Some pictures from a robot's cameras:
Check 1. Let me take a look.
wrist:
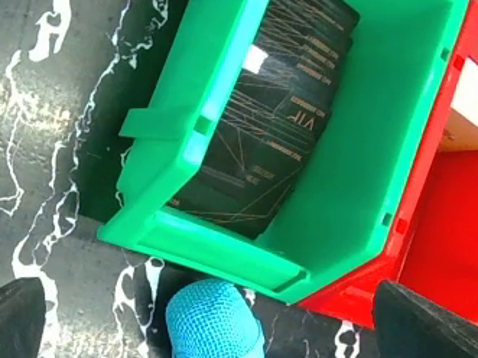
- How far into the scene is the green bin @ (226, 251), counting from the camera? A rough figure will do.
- Around 271 mm.
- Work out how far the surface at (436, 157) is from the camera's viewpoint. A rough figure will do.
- Around 411 mm.
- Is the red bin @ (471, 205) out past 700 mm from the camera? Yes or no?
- No.
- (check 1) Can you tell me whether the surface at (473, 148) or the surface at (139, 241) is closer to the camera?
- The surface at (139, 241).
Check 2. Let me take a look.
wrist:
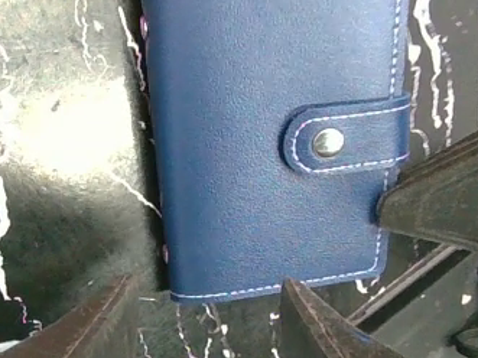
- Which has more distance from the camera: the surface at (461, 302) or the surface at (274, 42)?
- The surface at (461, 302).
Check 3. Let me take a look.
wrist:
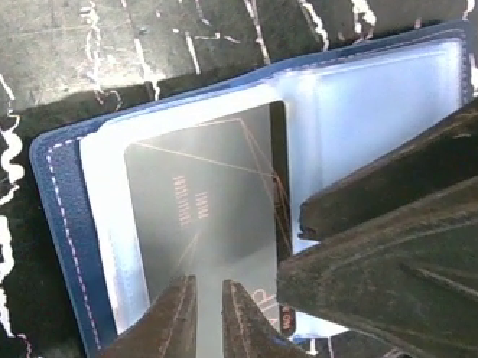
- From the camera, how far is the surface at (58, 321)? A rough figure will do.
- Around 165 mm.
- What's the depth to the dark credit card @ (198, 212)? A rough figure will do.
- Around 167 mm.
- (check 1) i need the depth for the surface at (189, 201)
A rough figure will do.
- Around 300 mm.
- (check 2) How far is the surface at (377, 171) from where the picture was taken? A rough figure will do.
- Around 185 mm.
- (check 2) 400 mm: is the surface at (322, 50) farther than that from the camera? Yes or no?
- No.
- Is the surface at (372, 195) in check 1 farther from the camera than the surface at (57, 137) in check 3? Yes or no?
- Yes.
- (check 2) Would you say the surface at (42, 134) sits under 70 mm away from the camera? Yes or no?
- No.
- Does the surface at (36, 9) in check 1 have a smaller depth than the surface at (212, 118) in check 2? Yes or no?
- No.
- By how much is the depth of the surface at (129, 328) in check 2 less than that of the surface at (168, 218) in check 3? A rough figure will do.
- 22 mm.
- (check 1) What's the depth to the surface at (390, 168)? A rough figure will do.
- Around 281 mm.
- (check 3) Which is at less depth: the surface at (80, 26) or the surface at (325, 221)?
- The surface at (80, 26).
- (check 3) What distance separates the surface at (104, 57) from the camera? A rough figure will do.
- Around 154 mm.
